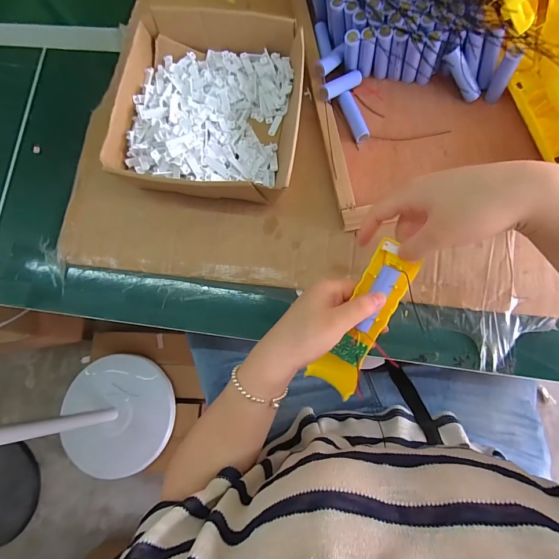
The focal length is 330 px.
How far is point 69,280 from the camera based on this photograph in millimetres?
461

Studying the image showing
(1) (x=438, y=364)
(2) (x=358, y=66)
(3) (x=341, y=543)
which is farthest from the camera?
(2) (x=358, y=66)

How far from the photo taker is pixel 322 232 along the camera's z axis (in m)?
0.412

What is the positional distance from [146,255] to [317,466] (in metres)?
0.335

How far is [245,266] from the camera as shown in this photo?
42.8 cm

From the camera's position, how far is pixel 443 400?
0.478m

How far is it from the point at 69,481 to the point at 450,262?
129.8 centimetres

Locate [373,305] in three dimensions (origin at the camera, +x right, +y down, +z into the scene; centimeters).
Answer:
(8.3, 2.3, 28.9)

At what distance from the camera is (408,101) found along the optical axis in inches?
16.84

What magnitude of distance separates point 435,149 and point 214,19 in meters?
0.327

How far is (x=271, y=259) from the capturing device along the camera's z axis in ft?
1.385

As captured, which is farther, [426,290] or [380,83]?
[380,83]

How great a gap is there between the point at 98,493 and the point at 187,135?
115.9 cm

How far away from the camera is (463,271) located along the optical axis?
38.7cm

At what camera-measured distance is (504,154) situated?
0.407 metres

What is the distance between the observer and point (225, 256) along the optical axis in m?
0.434

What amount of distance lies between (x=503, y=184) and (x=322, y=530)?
0.266 meters

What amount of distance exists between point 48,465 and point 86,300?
3.190 feet

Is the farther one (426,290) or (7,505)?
(7,505)

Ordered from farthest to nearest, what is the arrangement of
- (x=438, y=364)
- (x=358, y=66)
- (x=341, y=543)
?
(x=358, y=66) > (x=438, y=364) > (x=341, y=543)

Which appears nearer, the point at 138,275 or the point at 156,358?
the point at 138,275

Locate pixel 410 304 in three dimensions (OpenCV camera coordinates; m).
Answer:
(0.157, 0.030, 0.391)

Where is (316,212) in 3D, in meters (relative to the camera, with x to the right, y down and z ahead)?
(0.047, -0.084, 0.417)
